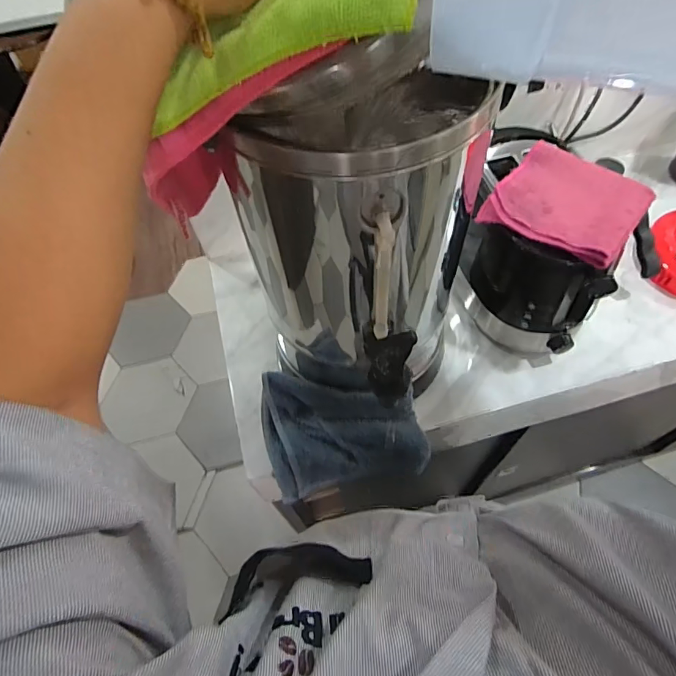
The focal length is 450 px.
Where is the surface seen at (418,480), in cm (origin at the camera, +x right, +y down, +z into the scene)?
(19.3, 34.2, 107.1)

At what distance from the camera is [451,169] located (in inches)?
13.59

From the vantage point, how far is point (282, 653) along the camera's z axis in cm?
22.5

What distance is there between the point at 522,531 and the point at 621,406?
1.35m

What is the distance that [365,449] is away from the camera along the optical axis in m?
0.55

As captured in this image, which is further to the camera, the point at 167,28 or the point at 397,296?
the point at 397,296

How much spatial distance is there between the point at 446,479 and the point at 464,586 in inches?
33.79

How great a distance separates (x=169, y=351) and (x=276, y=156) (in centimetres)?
159.2

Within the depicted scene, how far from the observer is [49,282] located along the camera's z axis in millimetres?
216

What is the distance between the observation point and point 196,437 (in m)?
1.58

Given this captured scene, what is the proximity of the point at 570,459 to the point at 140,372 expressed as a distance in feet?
5.17

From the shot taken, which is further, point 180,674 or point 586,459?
point 586,459

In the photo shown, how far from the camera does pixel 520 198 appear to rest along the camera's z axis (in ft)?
1.66

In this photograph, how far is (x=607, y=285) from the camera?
0.48 meters

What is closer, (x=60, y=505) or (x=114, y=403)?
(x=60, y=505)

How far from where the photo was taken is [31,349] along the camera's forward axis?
0.22 meters

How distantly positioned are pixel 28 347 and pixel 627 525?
338 millimetres

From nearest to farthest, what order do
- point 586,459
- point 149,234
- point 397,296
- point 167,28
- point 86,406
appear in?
point 167,28, point 86,406, point 397,296, point 586,459, point 149,234

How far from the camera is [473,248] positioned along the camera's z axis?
649 millimetres

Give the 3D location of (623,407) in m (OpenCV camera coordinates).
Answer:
(0.888, 0.216, 1.390)

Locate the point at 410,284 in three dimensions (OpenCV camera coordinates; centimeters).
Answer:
(7.5, -5.5, 46.6)

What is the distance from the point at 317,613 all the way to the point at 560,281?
0.43m

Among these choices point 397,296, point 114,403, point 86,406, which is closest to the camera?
point 86,406
